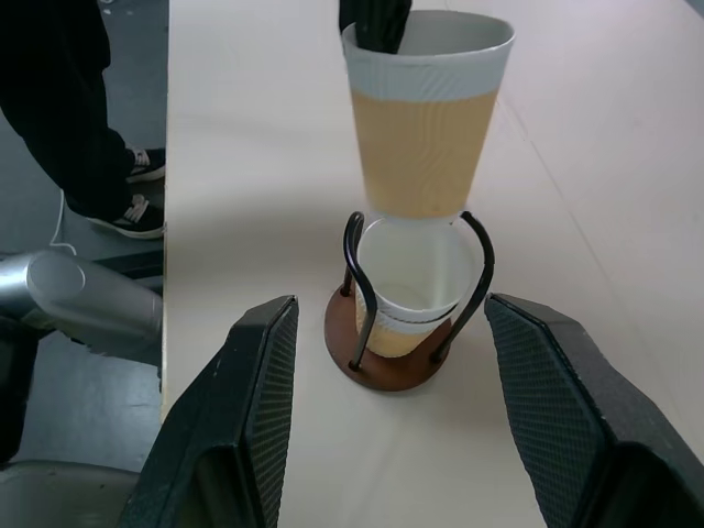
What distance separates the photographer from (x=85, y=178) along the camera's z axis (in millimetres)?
1015

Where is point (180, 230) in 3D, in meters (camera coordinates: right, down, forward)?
(-0.149, -0.030, 0.388)

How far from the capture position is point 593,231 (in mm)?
429

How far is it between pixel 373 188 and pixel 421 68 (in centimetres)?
5.7

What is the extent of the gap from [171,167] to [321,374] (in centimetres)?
25.3

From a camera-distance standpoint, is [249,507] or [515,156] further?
[515,156]

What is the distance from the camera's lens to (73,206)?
1.117 meters

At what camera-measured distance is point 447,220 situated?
0.669ft

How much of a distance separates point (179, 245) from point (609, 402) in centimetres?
37.0

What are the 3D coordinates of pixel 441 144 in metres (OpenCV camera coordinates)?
(0.037, -0.046, 0.168)

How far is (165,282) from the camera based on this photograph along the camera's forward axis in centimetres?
36.3

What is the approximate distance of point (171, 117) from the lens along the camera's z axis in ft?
1.510

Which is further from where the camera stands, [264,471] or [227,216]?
[227,216]

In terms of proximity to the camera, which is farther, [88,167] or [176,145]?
[88,167]

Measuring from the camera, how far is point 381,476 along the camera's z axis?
0.301m

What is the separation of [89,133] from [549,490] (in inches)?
43.62

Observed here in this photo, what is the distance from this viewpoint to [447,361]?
1.133 ft
